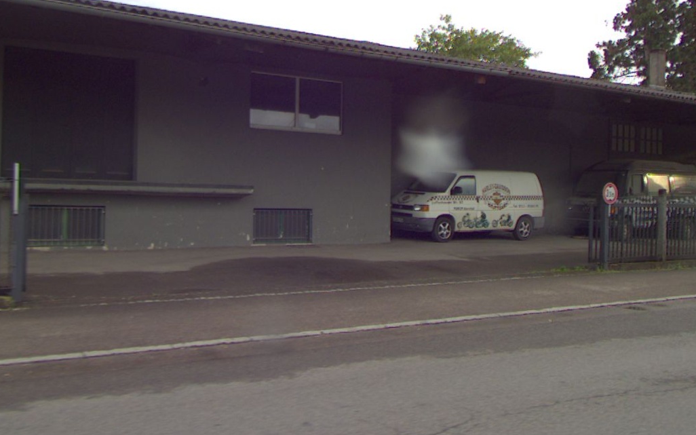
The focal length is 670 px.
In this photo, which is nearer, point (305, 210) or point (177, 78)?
point (177, 78)

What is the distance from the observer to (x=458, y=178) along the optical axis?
19.2 meters

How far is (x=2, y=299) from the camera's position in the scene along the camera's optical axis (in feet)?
26.3

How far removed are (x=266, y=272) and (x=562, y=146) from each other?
15.4 m

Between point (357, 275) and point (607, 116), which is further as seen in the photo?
point (607, 116)

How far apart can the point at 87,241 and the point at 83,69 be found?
3.44 m

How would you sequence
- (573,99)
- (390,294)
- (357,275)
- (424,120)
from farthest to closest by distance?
(573,99), (424,120), (357,275), (390,294)

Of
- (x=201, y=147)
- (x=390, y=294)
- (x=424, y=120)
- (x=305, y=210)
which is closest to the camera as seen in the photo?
(x=390, y=294)

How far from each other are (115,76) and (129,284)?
19.4 feet

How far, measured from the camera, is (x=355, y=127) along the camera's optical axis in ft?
55.7

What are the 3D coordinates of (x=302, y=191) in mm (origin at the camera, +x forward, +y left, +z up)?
(16195, 1119, 623)

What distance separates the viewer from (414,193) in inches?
707

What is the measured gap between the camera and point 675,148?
88.2 feet

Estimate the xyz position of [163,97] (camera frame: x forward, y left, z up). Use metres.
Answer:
(14.18, 4.02, 2.52)

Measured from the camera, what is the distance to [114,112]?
45.4 ft

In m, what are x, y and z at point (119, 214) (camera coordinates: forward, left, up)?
(13.70, 4.82, 0.05)

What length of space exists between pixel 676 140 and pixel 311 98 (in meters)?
15.3

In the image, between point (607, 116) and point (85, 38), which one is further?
point (607, 116)

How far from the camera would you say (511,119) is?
21.9 meters

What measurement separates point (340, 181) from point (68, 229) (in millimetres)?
6630

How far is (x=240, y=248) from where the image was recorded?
13.9m

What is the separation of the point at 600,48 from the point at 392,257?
46.5 metres

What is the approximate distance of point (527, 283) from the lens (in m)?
11.6
